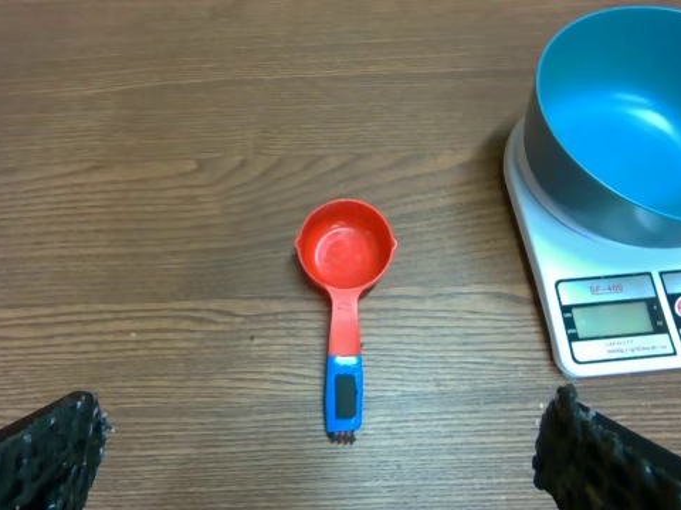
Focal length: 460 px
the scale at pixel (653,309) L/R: right
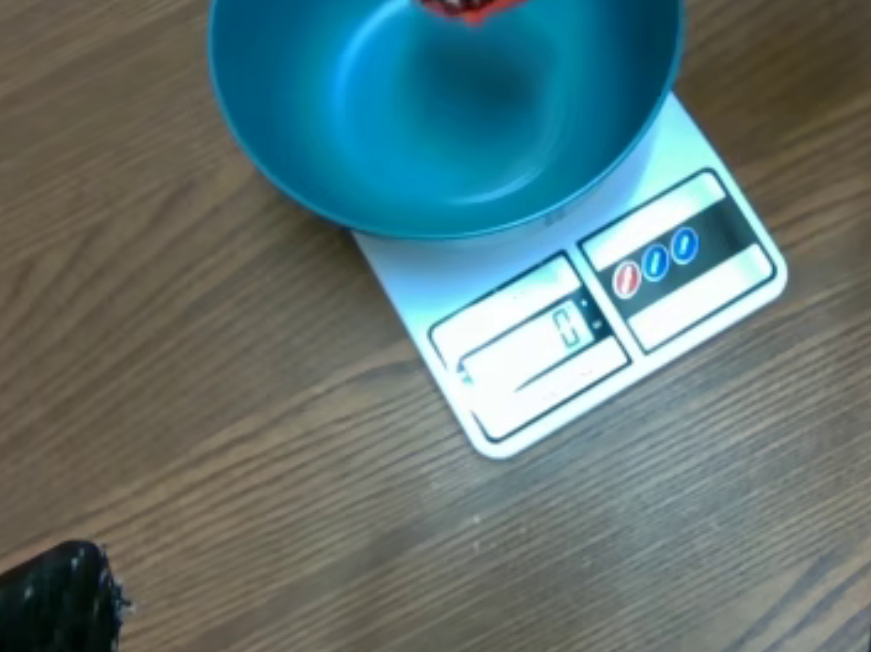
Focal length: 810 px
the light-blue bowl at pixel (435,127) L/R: left
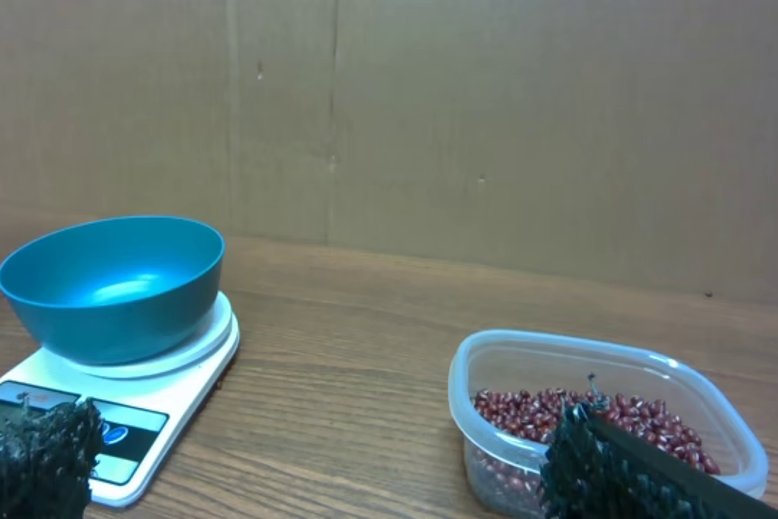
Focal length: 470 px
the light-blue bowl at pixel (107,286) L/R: left
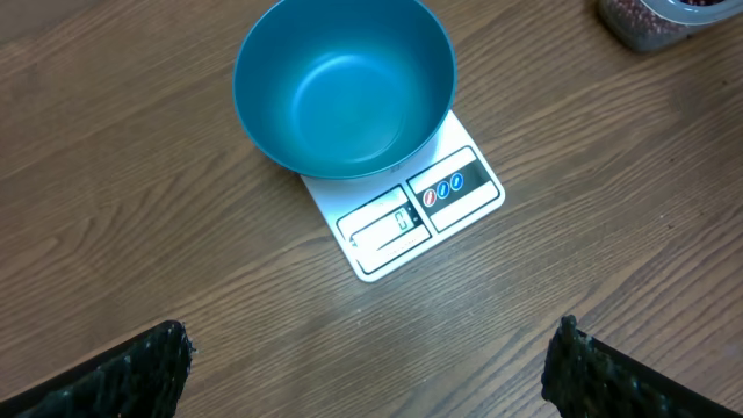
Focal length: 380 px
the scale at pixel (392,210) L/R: right
